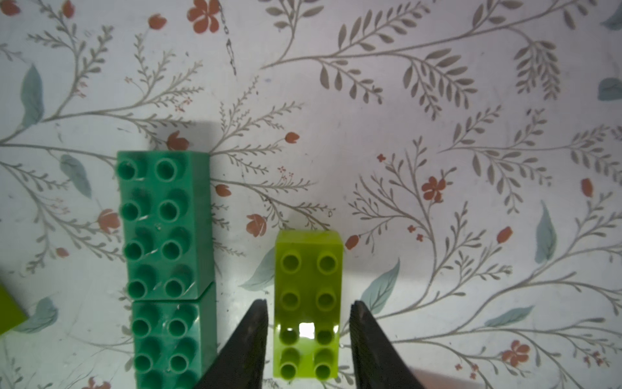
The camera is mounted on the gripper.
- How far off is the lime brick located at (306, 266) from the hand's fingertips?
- 20 mm
